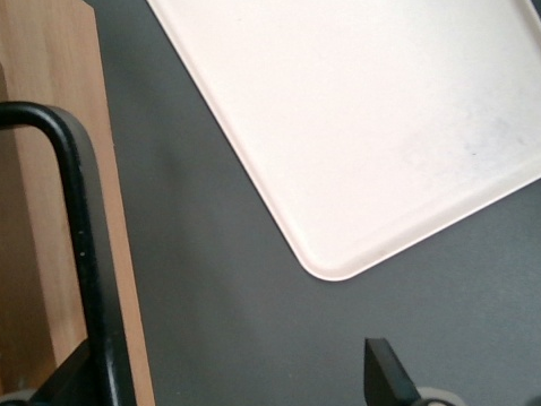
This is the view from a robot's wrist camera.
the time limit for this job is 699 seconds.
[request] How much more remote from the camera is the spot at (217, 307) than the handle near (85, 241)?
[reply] 29.6cm
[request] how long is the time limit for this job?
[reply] 699 seconds
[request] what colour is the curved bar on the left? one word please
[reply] black
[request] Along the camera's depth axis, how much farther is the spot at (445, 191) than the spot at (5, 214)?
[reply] 24.3cm
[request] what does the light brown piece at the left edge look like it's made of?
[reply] wood, by the look of it
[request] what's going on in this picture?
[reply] a pale, round-cornered tray lies on a dark grey surface, with a wooden piece and a black curved bar on the left and a bit of black gripper at the bottom.
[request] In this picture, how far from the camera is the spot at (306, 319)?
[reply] 41.4cm
